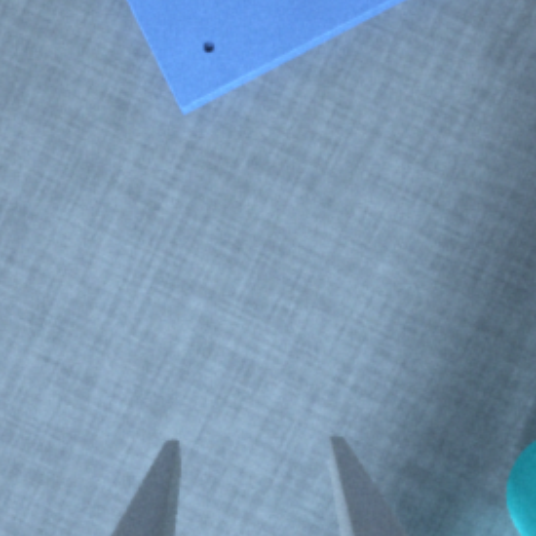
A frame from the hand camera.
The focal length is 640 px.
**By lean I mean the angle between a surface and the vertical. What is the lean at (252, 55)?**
about 90°

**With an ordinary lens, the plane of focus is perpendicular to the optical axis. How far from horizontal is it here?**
about 1°

